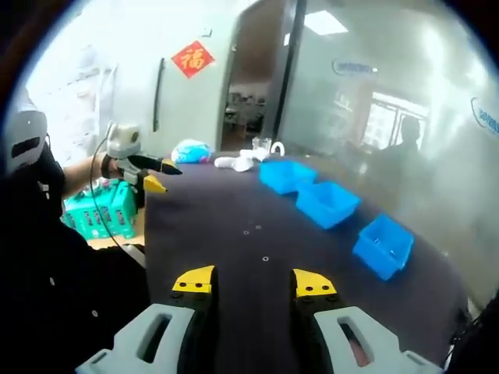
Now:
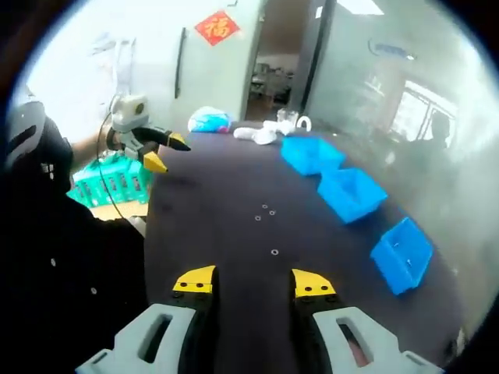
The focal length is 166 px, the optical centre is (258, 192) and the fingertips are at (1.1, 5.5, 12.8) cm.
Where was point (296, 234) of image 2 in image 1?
[282, 243]
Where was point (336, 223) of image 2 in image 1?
[317, 230]
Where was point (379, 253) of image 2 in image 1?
[361, 249]
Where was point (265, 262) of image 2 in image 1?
[259, 267]
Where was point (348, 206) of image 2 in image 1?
[326, 214]
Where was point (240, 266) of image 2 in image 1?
[237, 271]
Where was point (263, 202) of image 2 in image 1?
[249, 218]
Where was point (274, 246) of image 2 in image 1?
[264, 254]
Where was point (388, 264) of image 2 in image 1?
[372, 256]
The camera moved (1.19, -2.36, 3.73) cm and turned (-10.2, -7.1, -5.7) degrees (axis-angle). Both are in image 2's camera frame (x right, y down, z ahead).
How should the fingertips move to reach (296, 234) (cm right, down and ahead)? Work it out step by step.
Match in image 1: (282, 243)
Lens distortion: small
Without the rotation = (282, 243) rotated by (10.2, 7.1, 5.7) degrees = (298, 216)
Shift in y = 216 - 234 = -18 px
Pixels from centre = 216 - 192 = 24 px
Depth = (focal length × move down - pixels from centre × move ahead) / shift = (166 × (-2.36) - 24 × 3.73) / (-18) = (-391.76 - 89.52) / (-18) = -481.28 / (-18) = 26.7 cm
Right of the camera ≈ 6.5 cm
Down from the camera ≈ 7.1 cm
From the fingertips = (right, down, depth) - fingertips = (6.5, 7.1, 26.7) - (1.1, 5.5, 12.8) = (5.4, 1.6, 13.9) cm
Between the fingers? no
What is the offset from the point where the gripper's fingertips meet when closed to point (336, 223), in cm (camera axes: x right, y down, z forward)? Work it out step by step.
Match in image 1: (317, 230)
Lens distortion: small
Without the rotation = (317, 230) rotated by (10.2, 7.1, 5.7) degrees = (337, 208)
Shift in y = 208 - 223 = -15 px
Pixels from centre = 208 - 192 = 16 px
Depth = (focal length × move down - pixels from centre × move ahead) / shift = (166 × (-2.36) - 16 × 3.73) / (-15) = (-391.76 - 59.68) / (-15) = -451.44 / (-15) = 30.1 cm
Right of the camera ≈ 15.6 cm
Down from the camera ≈ 6.1 cm
From the fingertips = (right, down, depth) - fingertips = (15.6, 6.1, 30.1) - (1.1, 5.5, 12.8) = (14.5, 0.6, 17.3) cm
Between the fingers? no
